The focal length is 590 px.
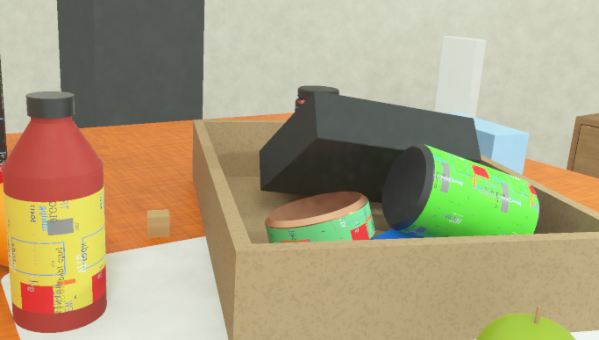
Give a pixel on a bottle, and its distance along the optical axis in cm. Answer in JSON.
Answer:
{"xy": [54, 220], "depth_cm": 38.1}

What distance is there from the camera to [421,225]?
0.471m

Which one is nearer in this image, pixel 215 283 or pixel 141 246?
pixel 215 283

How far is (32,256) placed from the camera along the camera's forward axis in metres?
0.386

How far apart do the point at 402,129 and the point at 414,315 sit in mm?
198

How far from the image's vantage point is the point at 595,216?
0.478 metres

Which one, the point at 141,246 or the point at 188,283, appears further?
the point at 141,246

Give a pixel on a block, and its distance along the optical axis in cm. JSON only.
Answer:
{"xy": [158, 223], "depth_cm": 56.5}

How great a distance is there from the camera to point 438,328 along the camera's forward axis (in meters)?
0.422

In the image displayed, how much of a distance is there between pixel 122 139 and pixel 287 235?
562 mm

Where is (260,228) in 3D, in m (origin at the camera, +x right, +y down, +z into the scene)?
(-0.040, 0.059, 0.599)

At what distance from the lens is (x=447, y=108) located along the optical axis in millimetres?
1963

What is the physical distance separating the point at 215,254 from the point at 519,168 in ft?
1.690

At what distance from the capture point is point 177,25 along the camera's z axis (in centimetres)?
178.8

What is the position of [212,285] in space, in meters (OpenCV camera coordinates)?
(-0.071, 0.094, 0.484)

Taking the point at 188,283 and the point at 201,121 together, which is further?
the point at 201,121

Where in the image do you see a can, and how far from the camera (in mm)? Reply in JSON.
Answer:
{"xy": [455, 197], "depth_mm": 465}

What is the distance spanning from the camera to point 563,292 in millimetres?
439

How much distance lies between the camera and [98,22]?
5.417 ft

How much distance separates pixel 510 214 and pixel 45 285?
0.352 meters
